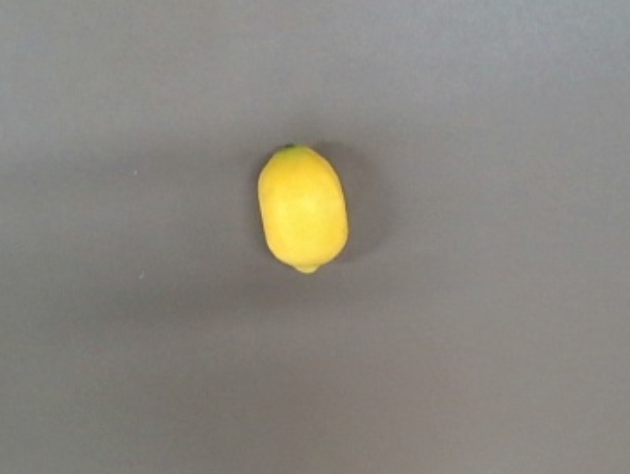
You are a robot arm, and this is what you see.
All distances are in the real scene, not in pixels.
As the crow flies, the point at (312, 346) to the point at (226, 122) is 7 in.
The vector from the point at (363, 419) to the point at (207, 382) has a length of 5 in.
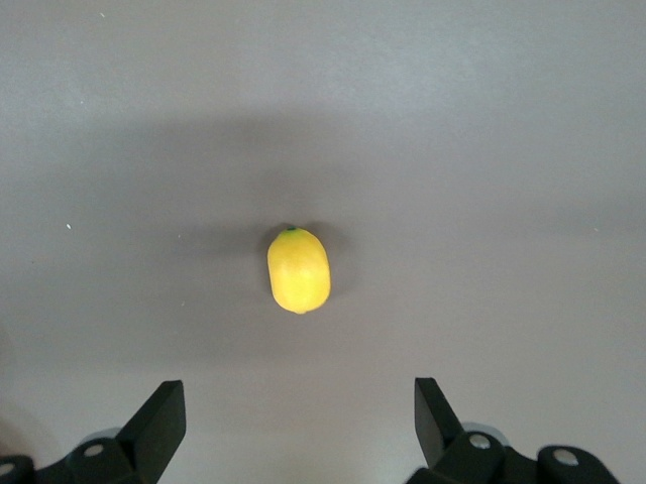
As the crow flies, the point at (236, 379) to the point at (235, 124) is 12 in.
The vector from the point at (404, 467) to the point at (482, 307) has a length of 10 in.
